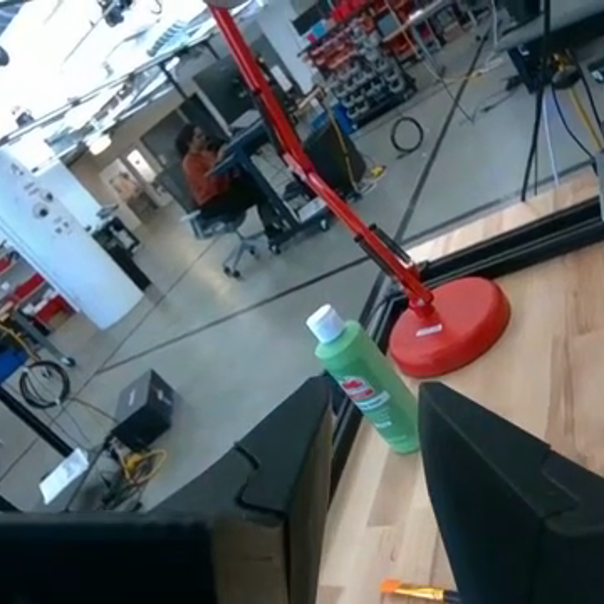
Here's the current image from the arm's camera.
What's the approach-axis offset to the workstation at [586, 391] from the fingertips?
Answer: Close to 12.1 inches.
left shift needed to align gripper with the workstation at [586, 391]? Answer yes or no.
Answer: No
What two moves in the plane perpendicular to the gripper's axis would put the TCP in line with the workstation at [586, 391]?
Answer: Go 8.2 inches to the right and 6.5 inches down.
